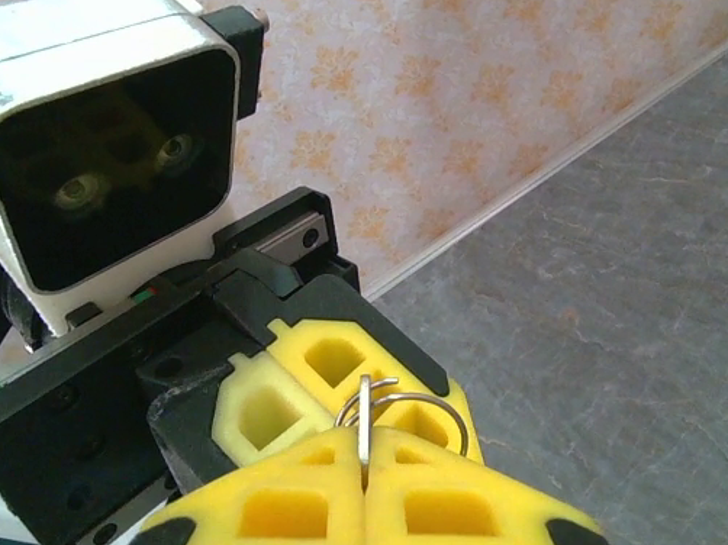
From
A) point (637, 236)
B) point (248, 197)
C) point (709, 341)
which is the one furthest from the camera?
point (248, 197)

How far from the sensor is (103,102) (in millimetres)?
79

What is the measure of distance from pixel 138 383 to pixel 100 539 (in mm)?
47

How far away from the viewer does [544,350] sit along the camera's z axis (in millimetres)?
503

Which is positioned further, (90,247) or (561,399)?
(561,399)

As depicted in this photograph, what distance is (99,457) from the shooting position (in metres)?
0.125

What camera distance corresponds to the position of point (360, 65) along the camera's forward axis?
58.9cm

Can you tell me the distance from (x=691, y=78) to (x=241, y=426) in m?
0.682

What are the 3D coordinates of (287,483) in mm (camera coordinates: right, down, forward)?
(-10, 27, 74)

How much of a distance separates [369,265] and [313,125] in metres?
0.209

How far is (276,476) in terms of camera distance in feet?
0.248

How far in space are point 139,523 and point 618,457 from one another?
0.373 meters

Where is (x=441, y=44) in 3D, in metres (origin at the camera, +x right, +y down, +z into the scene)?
(0.084, -0.247, 0.600)

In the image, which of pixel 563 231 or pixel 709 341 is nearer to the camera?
pixel 709 341

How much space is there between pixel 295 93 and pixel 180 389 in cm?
52.1

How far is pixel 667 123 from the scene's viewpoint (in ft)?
1.935

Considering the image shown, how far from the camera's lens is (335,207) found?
68.0cm

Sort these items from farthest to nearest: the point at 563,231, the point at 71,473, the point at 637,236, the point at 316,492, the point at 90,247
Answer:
the point at 563,231, the point at 637,236, the point at 71,473, the point at 90,247, the point at 316,492

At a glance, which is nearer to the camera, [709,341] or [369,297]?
[709,341]

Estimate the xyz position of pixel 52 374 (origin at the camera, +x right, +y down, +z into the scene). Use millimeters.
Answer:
(-61, 20, 112)

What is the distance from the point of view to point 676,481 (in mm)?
388

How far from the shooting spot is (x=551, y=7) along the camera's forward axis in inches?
24.02

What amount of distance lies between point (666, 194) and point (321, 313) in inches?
20.23
